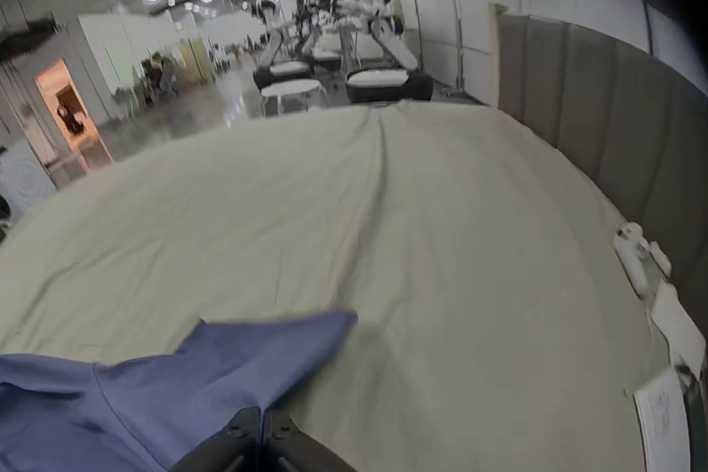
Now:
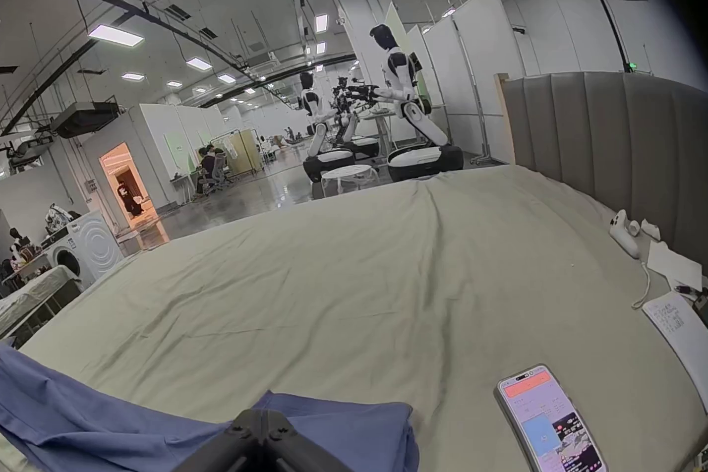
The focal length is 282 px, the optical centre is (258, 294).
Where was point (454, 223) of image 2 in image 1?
[405, 181]
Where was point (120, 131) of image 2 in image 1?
[58, 48]
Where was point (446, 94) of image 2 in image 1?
[423, 18]
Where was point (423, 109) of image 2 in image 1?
[393, 29]
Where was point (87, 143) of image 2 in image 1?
[22, 65]
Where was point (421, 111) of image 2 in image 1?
[391, 30]
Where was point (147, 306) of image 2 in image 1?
[31, 281]
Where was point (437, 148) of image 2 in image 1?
[404, 72]
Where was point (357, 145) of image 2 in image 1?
[316, 59]
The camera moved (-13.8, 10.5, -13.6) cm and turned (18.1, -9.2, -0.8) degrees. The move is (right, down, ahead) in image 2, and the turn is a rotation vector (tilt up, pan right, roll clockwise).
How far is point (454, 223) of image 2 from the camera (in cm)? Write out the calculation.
Same point in image 1: (405, 181)
Lens distortion: too large to triangulate
Estimated depth ≈ 52.2 cm
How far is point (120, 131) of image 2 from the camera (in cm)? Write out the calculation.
Same point in image 1: (58, 48)
Lens distortion: too large to triangulate
Estimated depth ≈ 633.2 cm
